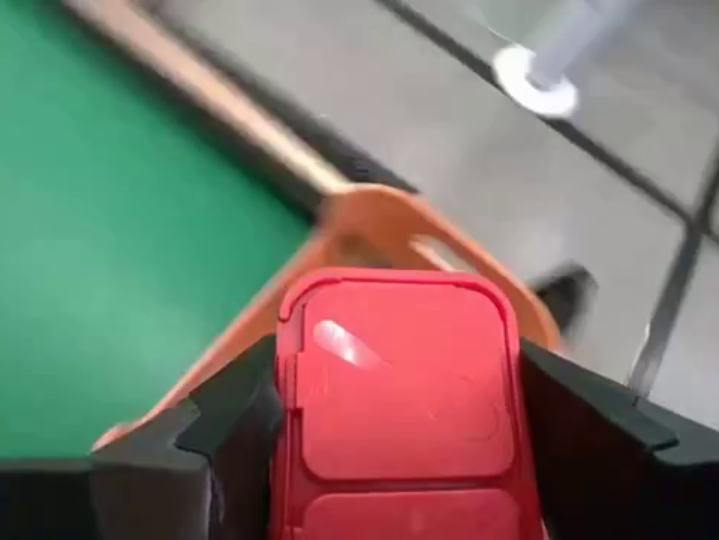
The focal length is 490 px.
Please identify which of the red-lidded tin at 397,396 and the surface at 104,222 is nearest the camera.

the red-lidded tin at 397,396

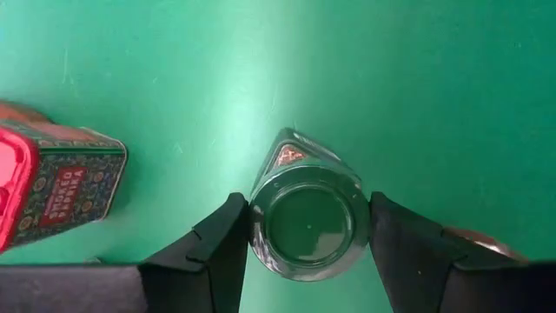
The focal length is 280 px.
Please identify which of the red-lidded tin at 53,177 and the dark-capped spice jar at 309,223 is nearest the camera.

the dark-capped spice jar

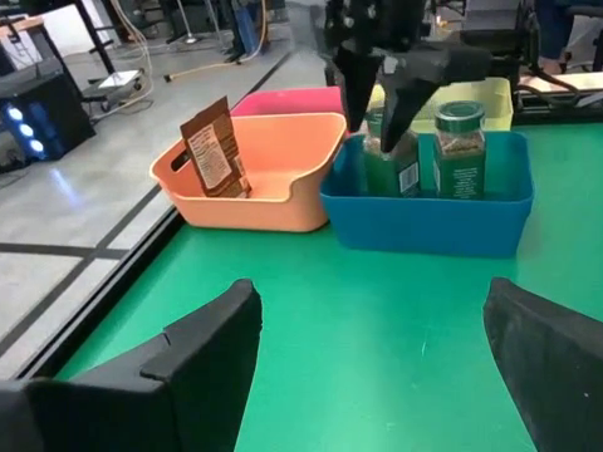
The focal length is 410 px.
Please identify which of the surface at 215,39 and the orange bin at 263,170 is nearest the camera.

the orange bin at 263,170

